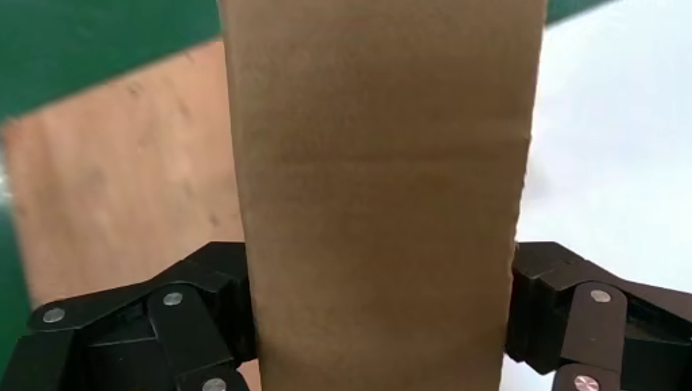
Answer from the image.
Does point (594, 134) lie beyond 38in of the camera? Return a boolean. False
Estimate how far from the lens point (58, 3) is. Give it in inches. Roughly is fine. 24
What distance separates point (626, 189) from the camera? Give it in inches. Roughly is fine. 21
